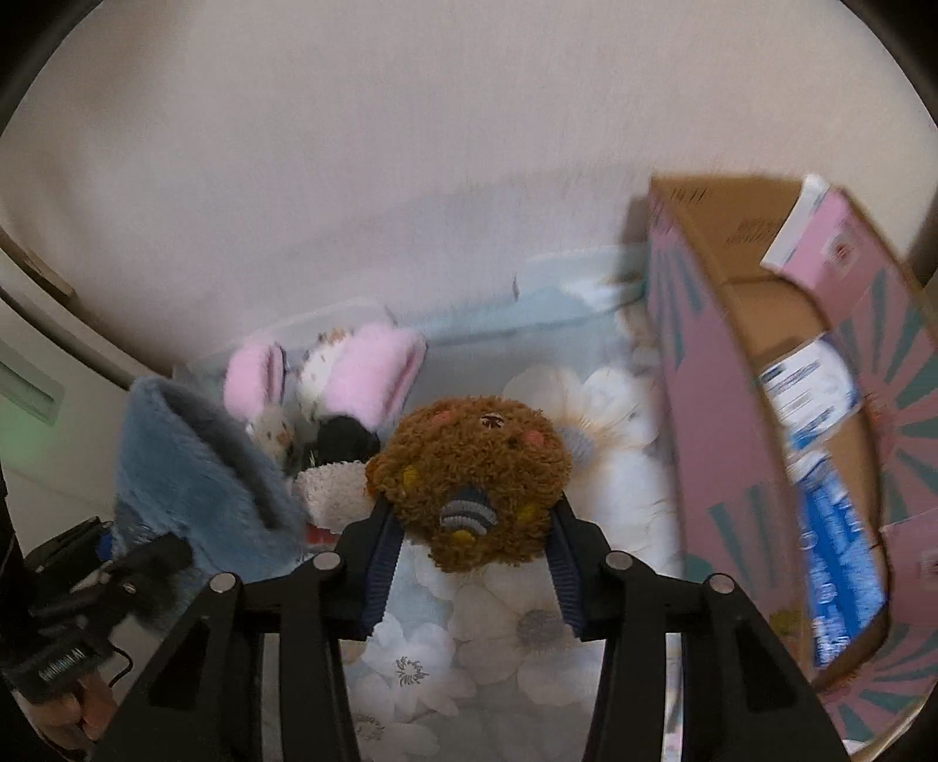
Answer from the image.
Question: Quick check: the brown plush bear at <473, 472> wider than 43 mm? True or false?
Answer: true

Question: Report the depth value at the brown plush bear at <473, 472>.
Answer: I'd say 0.099 m.

